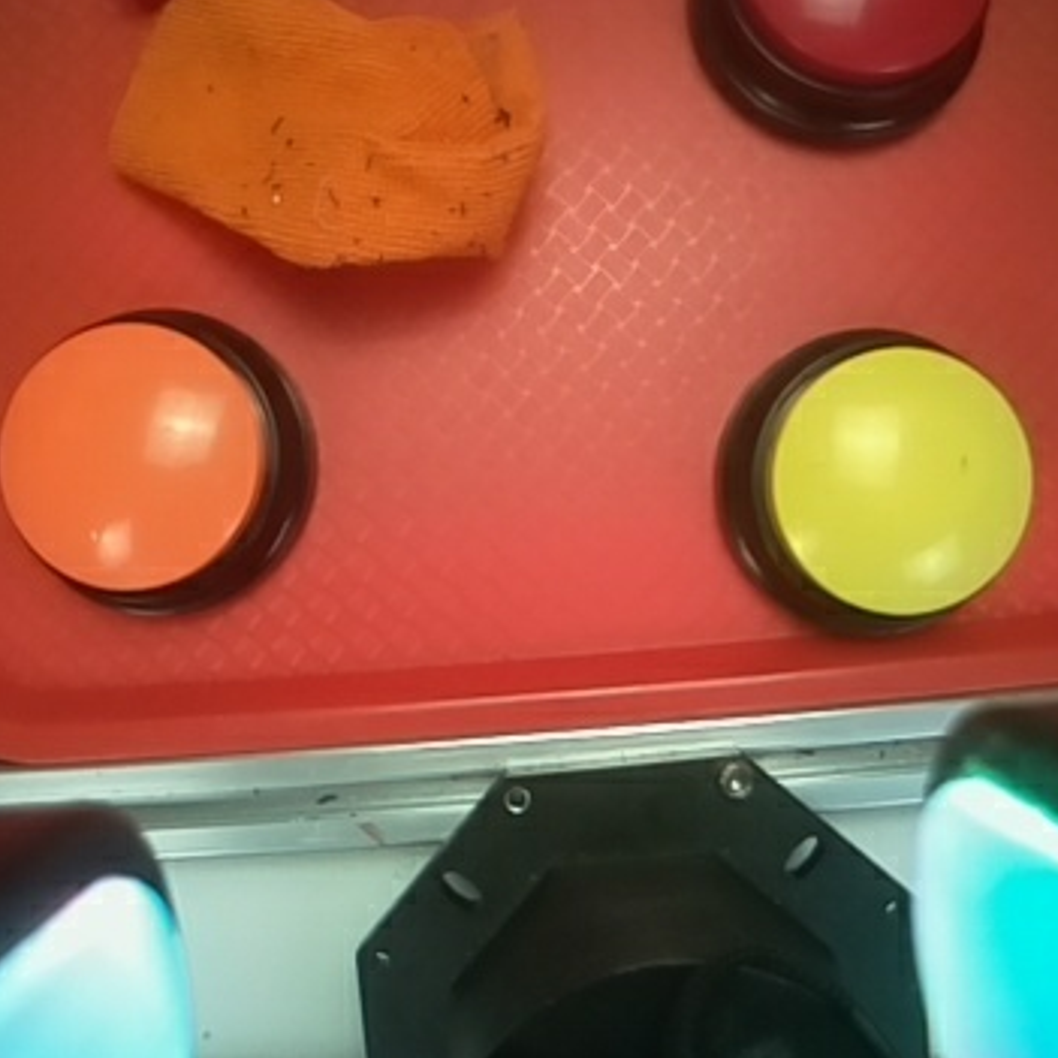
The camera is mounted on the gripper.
required jaw opening for the yellow button at <899, 462>: 7.2 cm
estimated depth of the yellow button at <899, 462>: 26.2 cm
